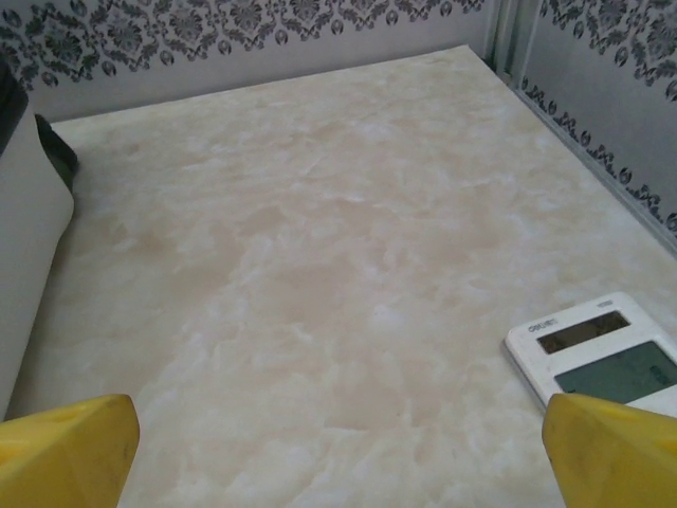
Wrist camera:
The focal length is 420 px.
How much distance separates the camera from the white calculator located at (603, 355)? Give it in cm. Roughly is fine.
21

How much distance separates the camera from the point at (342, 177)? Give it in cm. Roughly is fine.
34

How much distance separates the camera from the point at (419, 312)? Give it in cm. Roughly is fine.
25

